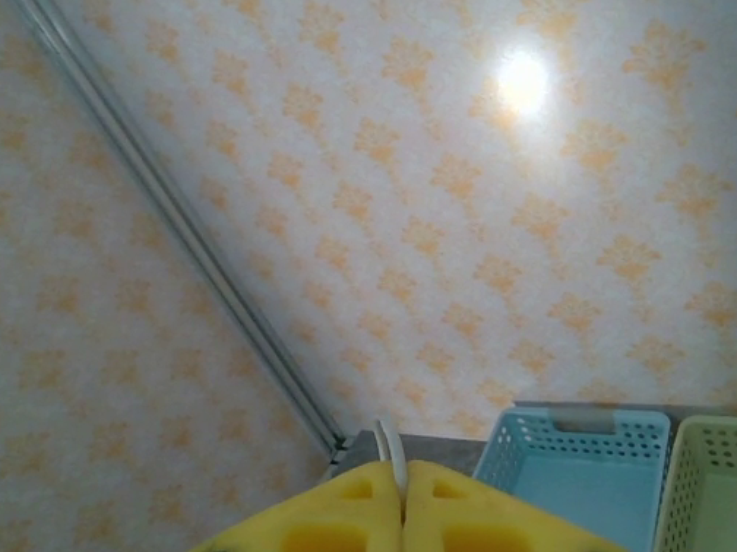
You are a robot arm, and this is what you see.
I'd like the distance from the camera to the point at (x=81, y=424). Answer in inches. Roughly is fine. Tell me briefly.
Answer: Close to 28 in.
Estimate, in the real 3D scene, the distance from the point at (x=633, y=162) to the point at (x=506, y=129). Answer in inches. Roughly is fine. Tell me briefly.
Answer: The distance is about 5 in.
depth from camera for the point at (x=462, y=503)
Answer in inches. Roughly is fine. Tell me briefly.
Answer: Somewhere near 3 in.
